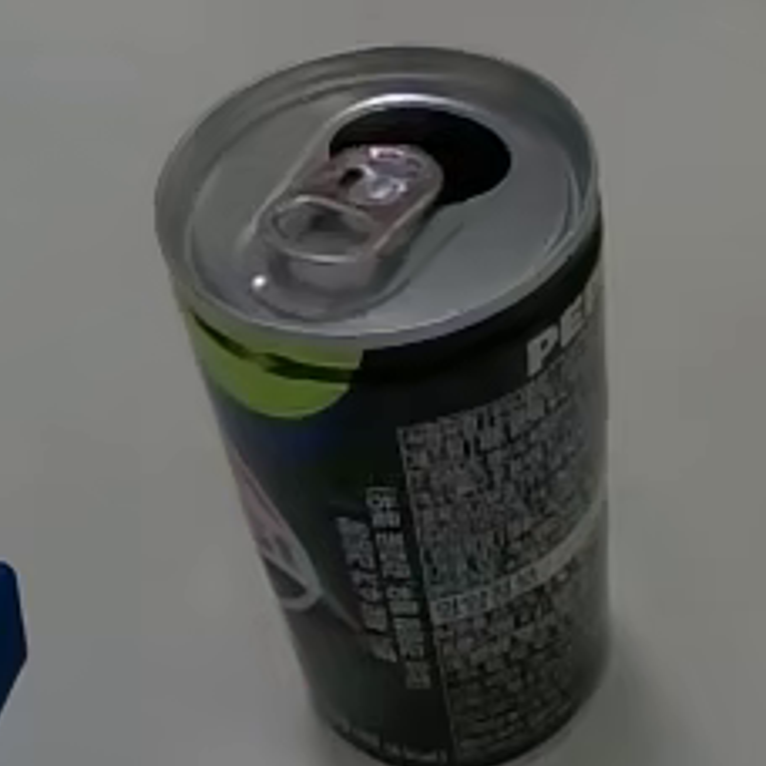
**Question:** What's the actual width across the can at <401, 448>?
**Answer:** about 4.9 cm

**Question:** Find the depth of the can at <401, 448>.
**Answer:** about 15.1 cm

